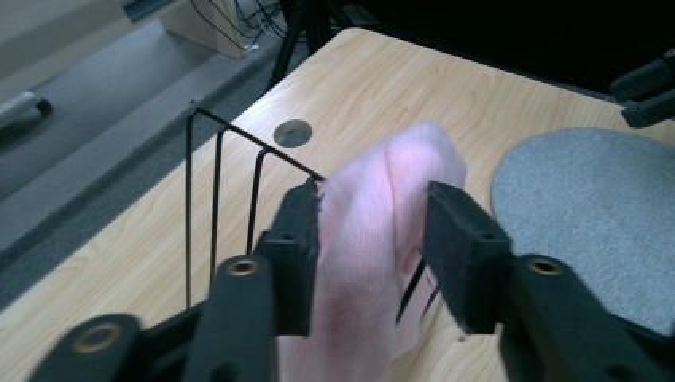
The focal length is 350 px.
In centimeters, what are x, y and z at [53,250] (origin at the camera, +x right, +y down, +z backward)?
(-87.6, 18.3, -105.4)

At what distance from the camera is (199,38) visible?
1.65 meters

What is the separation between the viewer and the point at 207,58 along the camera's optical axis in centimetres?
160.8

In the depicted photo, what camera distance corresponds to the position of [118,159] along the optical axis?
125.5cm

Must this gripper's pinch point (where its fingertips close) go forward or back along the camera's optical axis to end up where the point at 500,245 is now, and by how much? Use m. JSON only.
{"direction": "back", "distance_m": 0.041}

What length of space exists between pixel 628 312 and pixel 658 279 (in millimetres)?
45

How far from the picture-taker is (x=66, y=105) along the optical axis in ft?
4.82

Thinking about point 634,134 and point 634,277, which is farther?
point 634,134

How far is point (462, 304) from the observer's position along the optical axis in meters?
0.08

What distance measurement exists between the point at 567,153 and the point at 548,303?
39.2cm

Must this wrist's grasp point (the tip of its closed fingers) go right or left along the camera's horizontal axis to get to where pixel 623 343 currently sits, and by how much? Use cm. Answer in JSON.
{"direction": "right", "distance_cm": 3.1}

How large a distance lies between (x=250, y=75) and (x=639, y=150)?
141.5 centimetres

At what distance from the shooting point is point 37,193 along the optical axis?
1195 mm

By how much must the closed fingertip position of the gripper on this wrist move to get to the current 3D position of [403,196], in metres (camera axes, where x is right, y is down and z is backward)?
(0.013, -0.006, -0.007)

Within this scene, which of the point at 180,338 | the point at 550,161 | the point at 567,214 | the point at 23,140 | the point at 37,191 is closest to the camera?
the point at 180,338

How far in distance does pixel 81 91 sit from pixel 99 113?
0.22 metres

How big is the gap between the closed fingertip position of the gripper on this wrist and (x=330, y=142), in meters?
0.32

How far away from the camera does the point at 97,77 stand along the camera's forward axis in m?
1.58

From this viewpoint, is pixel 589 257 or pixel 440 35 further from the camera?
pixel 440 35

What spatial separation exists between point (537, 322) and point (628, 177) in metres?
0.40

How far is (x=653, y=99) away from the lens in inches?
11.18

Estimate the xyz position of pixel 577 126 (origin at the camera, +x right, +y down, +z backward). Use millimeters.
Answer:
(283, -76, -405)

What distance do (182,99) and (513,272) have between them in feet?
5.19

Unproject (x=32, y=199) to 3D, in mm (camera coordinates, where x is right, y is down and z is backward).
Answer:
(-1050, 30, -1178)

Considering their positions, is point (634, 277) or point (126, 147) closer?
point (634, 277)

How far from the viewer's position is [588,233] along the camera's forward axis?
0.32 meters

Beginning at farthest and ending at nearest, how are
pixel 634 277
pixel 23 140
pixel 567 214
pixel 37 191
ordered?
pixel 23 140, pixel 37 191, pixel 567 214, pixel 634 277
